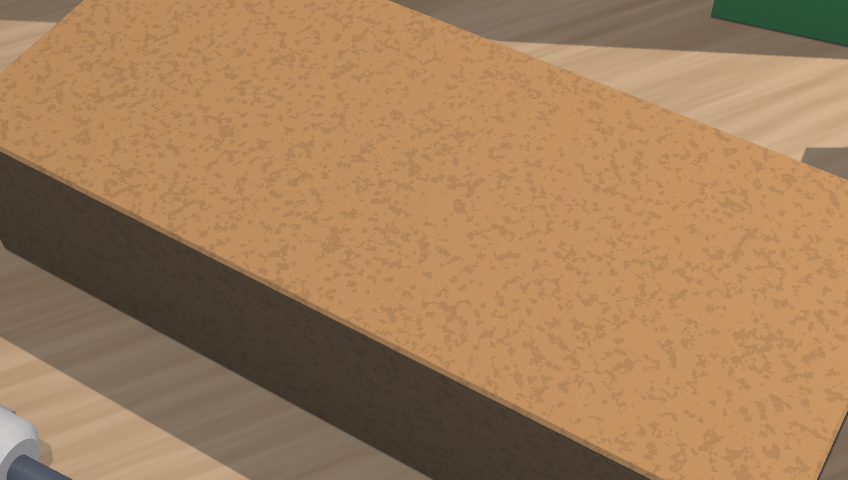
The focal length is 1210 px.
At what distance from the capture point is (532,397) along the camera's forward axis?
9.18 inches

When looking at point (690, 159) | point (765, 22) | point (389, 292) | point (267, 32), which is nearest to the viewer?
point (389, 292)

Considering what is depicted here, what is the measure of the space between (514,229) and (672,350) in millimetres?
43

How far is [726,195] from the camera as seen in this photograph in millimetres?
263

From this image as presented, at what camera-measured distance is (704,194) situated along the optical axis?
10.37 inches

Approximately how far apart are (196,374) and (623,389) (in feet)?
0.37

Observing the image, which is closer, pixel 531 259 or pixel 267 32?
pixel 531 259

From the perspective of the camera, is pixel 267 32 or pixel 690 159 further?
pixel 267 32

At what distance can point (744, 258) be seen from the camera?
0.25 meters

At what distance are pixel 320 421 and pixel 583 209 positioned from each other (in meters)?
0.08

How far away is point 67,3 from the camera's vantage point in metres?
0.38

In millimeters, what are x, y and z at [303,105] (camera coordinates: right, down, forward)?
(-28, -31, 282)

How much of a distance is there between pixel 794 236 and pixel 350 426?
10.8 centimetres

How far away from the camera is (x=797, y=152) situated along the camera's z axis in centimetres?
33.6

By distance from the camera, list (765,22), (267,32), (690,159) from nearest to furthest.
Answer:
(690,159) → (267,32) → (765,22)

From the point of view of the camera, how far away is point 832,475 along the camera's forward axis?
27.6 cm

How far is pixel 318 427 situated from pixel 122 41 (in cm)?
10.6

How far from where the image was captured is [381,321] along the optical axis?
0.803 ft

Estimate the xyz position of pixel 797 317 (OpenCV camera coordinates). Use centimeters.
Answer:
(7.5, 1.6, 24.3)

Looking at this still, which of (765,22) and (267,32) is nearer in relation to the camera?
(267,32)

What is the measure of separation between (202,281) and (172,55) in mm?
61

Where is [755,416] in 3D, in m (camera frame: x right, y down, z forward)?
(0.063, 0.033, 0.230)

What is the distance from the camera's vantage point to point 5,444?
0.865 feet
